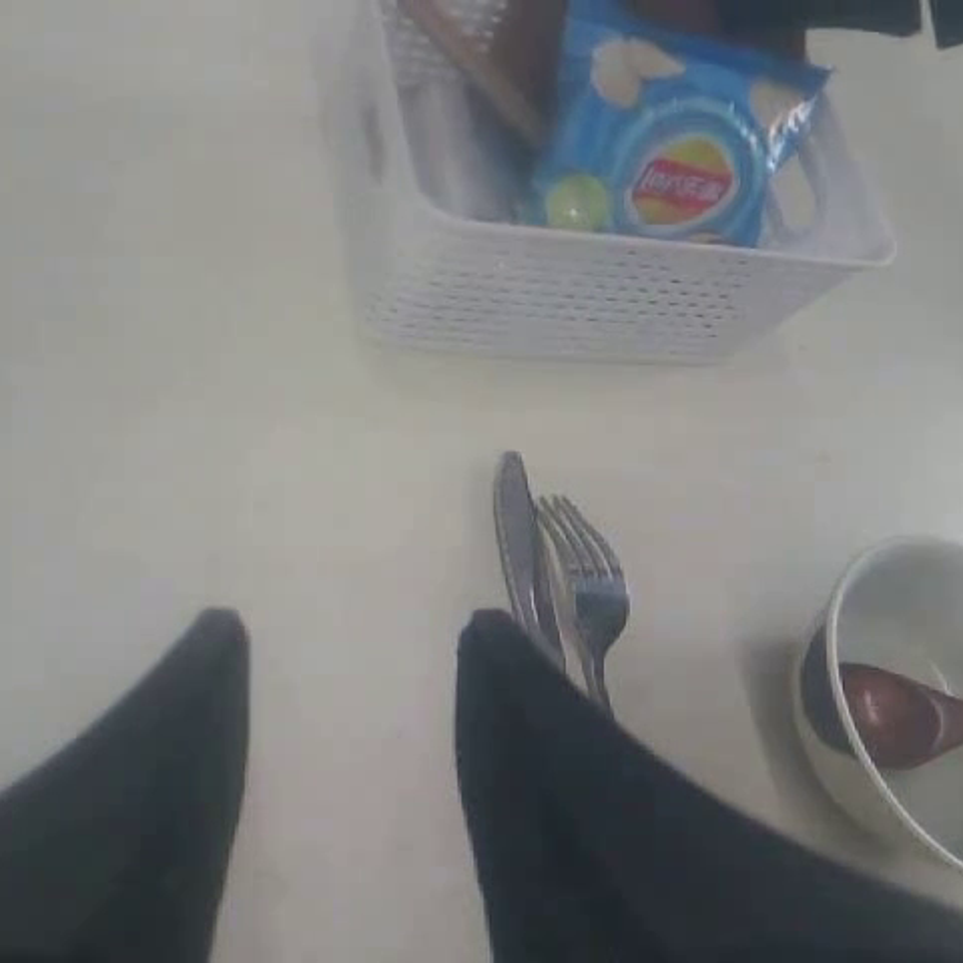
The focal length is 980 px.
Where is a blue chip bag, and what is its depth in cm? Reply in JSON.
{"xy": [679, 125], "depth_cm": 38.2}
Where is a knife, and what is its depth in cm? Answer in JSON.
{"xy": [522, 552], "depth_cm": 38.7}
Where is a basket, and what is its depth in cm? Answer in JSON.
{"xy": [442, 281], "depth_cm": 38.1}
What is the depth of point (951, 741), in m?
0.383
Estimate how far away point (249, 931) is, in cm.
30.3
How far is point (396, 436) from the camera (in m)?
0.412
